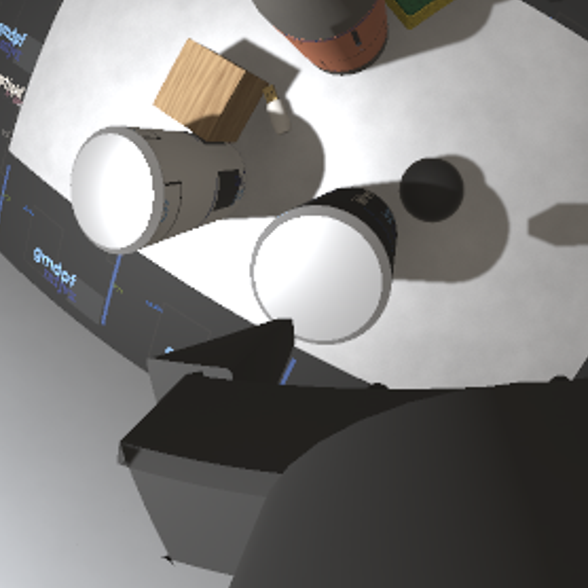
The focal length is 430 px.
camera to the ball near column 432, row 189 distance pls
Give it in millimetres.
I'd say 240 millimetres.
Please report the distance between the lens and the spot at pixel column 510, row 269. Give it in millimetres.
Estimated at 283 millimetres.
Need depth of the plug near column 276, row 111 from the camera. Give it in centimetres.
Close to 28 centimetres.
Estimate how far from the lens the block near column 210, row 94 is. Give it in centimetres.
25 centimetres from the camera.
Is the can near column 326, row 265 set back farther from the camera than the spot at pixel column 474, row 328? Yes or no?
No
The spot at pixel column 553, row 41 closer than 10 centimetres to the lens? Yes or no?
No
